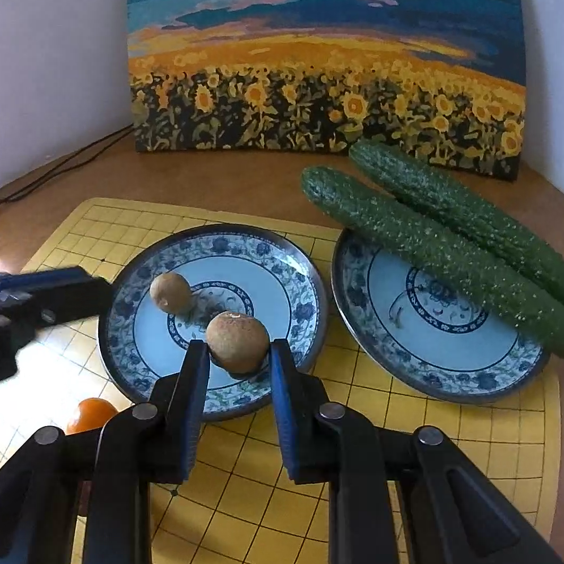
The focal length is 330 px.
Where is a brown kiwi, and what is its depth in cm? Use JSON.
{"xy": [237, 341], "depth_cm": 11.3}
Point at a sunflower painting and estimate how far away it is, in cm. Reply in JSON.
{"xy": [325, 68], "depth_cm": 29.7}
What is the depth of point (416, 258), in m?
0.18
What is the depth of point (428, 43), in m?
0.25
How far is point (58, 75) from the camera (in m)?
0.37
